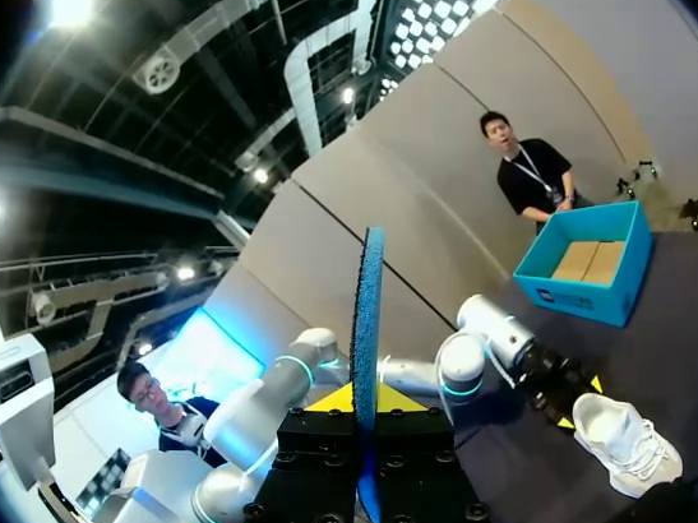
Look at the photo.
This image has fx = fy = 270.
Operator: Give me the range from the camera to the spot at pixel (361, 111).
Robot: 5.50 m
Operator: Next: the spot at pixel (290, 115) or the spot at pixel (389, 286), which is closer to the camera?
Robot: The spot at pixel (389, 286)
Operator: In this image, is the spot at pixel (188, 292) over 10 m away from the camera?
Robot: No
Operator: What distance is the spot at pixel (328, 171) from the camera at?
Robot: 1.69 m
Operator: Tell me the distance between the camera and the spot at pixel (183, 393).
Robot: 1.46 m
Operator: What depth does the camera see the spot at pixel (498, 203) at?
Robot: 1.77 m
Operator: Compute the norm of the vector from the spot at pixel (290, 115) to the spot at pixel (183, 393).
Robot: 5.44 m
